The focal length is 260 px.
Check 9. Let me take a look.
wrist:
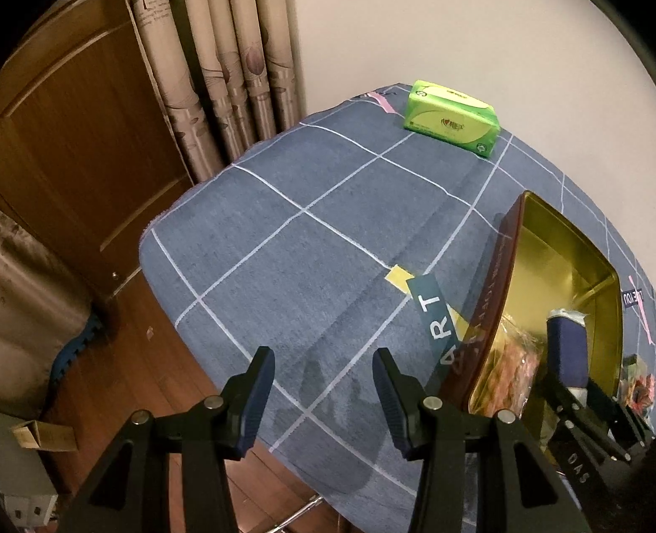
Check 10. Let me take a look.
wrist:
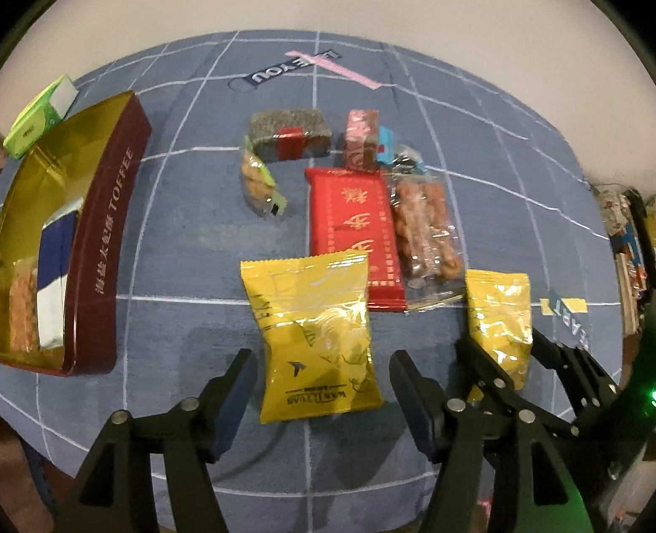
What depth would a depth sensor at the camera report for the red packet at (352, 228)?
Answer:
168 millimetres
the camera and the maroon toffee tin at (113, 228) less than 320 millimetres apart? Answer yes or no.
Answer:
yes
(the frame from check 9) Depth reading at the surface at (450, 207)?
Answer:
248 millimetres
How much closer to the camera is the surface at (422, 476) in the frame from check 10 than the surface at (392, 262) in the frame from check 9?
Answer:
83 millimetres
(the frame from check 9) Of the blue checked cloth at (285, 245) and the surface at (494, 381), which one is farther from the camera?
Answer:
the blue checked cloth at (285, 245)
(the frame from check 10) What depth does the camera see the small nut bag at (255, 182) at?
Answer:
162 millimetres
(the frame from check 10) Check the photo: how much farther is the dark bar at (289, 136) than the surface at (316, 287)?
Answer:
27 millimetres
